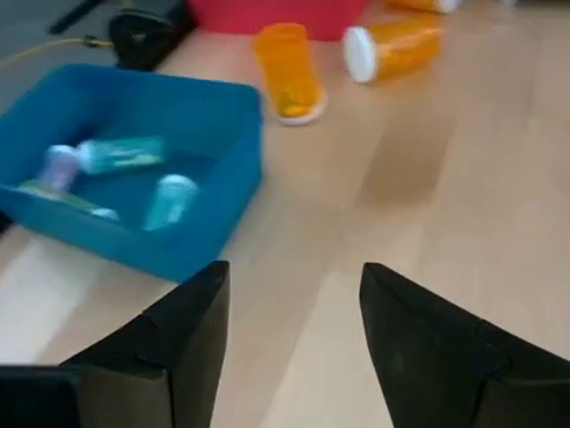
The distance from the camera to the blue bin at pixel (113, 164) is 335 mm.
In the real scene, the blue bin at pixel (113, 164) and point (344, 151) are separated by 180 mm, point to point.
Of point (176, 272) and point (344, 151), the more remote from the camera is point (344, 151).
The range from the camera to point (133, 136) is 362 mm.
The distance from the camera to point (368, 156) is 330 mm.
From the viewpoint of this photo, point (14, 325) is 271 mm away.
From the camera's viewpoint, the closer of point (77, 146) and point (427, 283) is point (427, 283).
Straight-line distance, point (176, 272) to point (133, 136): 154 mm.
